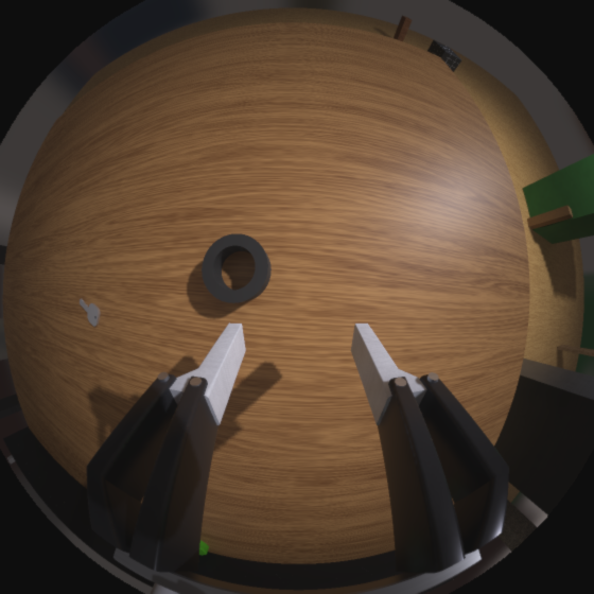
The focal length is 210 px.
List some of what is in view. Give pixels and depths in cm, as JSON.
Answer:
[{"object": "key", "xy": [91, 312], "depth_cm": 15.4}]

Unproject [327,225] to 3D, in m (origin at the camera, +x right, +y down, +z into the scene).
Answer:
(0.025, -0.058, 0.160)

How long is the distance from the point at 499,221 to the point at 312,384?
0.30m

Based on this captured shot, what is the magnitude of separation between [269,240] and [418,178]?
163 mm

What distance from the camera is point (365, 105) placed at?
161mm

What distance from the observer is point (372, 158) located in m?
0.16

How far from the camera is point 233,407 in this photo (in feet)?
0.52

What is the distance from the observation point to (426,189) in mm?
162

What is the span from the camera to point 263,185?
0.525 ft

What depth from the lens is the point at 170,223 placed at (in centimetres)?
15.9

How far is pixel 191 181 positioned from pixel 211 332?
14.3cm

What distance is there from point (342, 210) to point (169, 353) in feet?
0.65

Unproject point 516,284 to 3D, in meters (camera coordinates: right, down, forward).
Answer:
(0.289, -0.016, 0.163)

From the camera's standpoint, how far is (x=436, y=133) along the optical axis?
0.16m

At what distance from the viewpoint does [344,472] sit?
16.0 cm
